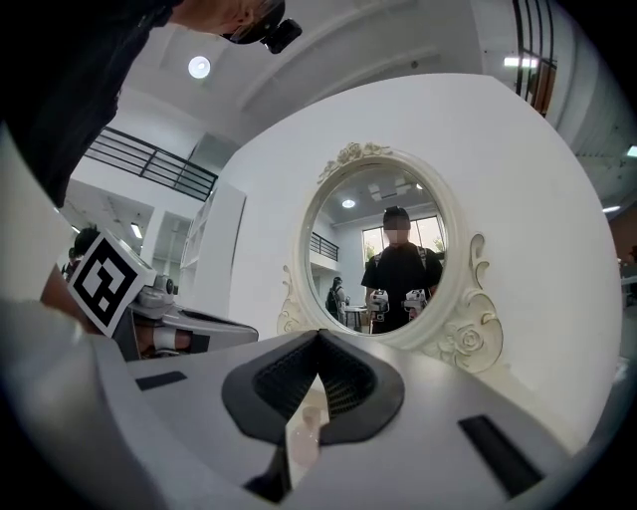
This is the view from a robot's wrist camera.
What is the Euclidean distance between the point at [194, 214] and the point at [406, 209]?
A. 2.49 metres
B. 3.50 metres
C. 4.92 metres
Answer:
B.
From the camera's point of view, is the point at [406, 209] more than 0.68 metres away?
A. Yes
B. No
Answer:
B.
Guess how far the point at [283, 219] is from the lens.
A. 0.70 metres
B. 0.36 metres
Answer:
A.
